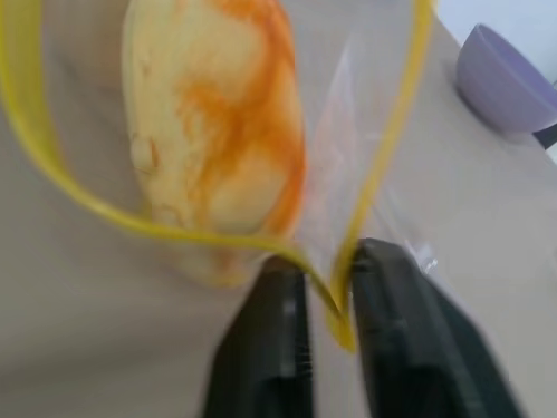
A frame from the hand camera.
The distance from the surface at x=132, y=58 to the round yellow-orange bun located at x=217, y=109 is 2.3 cm.
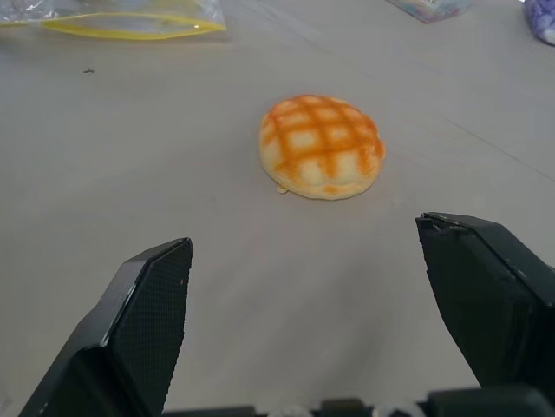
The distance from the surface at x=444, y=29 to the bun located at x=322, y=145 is 30.2 cm.
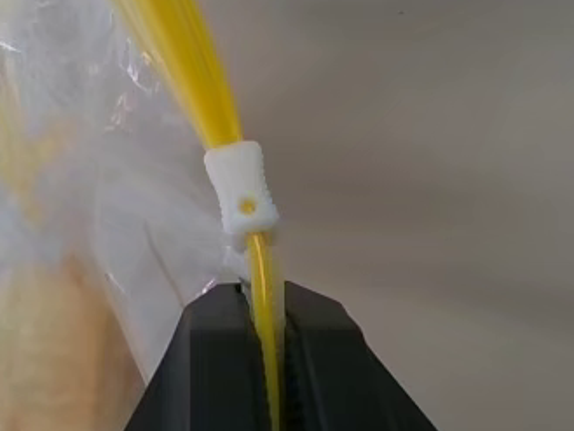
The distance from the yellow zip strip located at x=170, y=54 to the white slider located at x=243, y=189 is 2.0 cm.
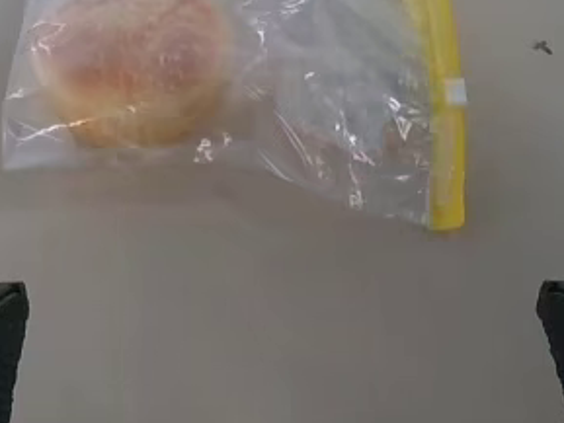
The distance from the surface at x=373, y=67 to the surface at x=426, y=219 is 4.8 cm.
